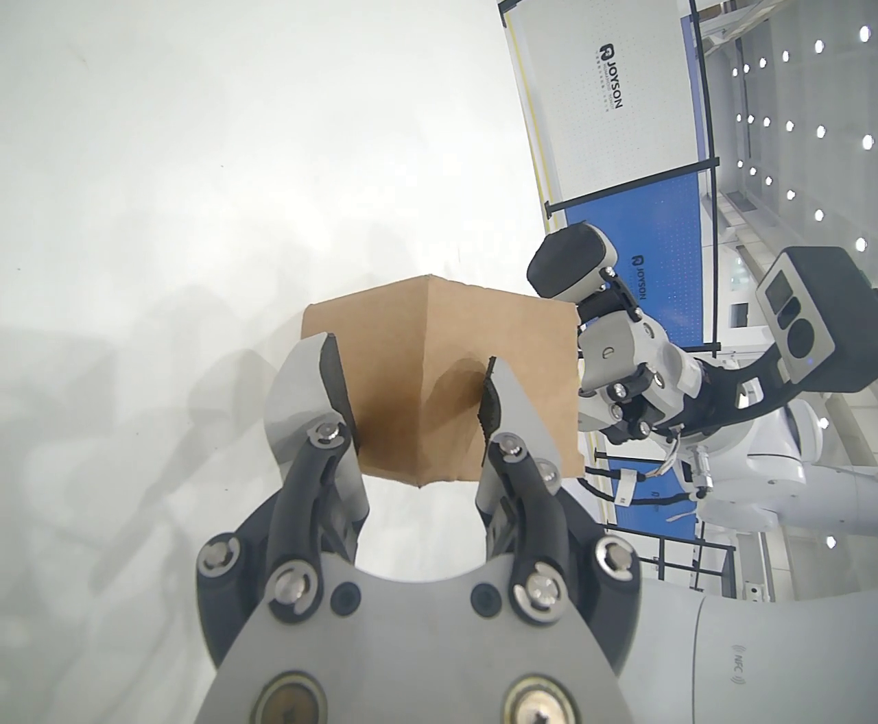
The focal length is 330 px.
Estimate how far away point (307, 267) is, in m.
0.178
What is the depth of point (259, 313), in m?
0.156
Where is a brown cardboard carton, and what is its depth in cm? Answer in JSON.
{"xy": [419, 343], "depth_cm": 12.5}
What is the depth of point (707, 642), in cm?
31.2
